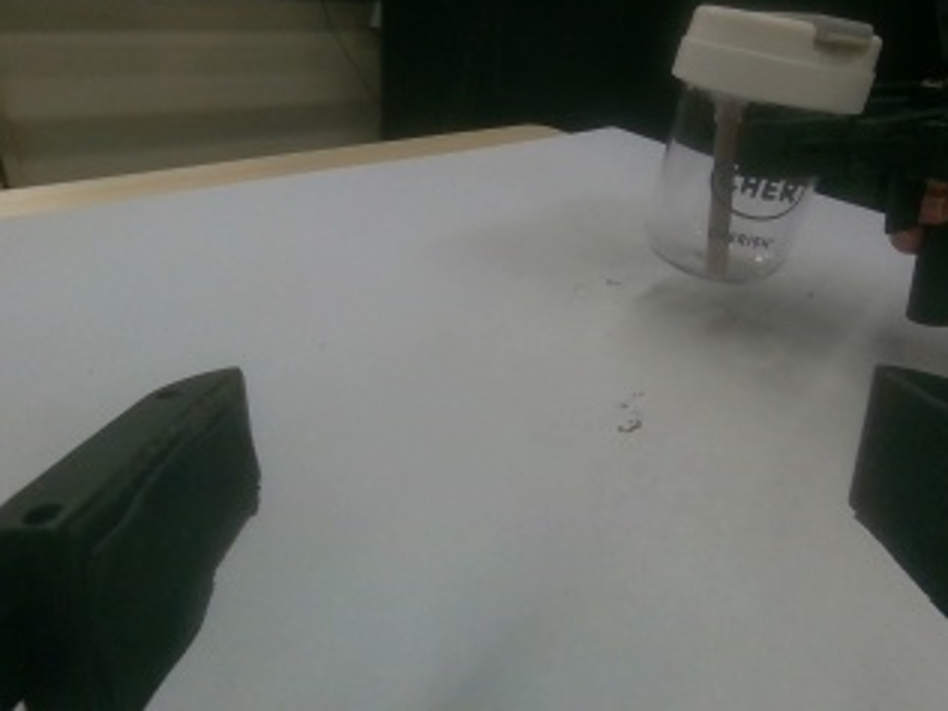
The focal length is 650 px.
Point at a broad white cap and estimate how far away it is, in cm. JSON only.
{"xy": [790, 58], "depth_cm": 25.5}
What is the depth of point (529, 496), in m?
0.218
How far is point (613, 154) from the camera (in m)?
0.595
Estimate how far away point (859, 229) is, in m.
0.509
